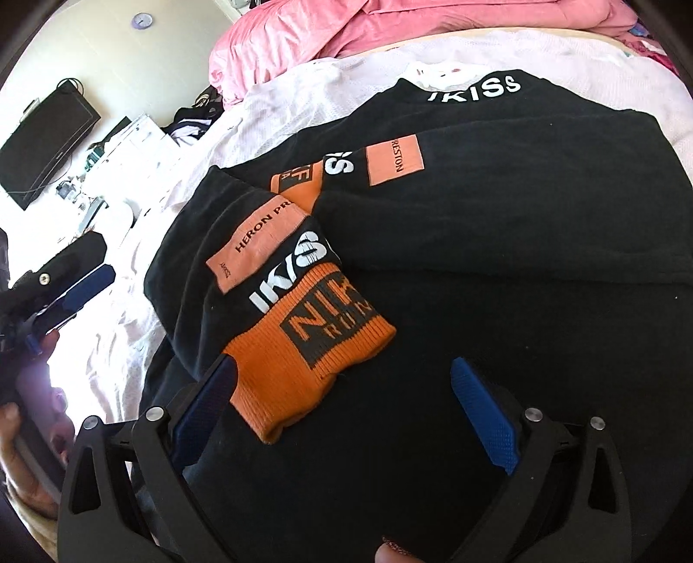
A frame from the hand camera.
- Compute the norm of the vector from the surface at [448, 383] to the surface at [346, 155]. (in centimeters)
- approx 17.8 cm
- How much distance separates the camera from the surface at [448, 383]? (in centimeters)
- It's roughly 9.4 cm from the lens.
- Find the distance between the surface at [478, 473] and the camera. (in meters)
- I'd estimate 0.072 m.
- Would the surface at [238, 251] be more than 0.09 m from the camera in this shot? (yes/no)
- Yes
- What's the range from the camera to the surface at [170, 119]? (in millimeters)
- It's 1444 mm away.
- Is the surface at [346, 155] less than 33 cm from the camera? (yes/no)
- Yes
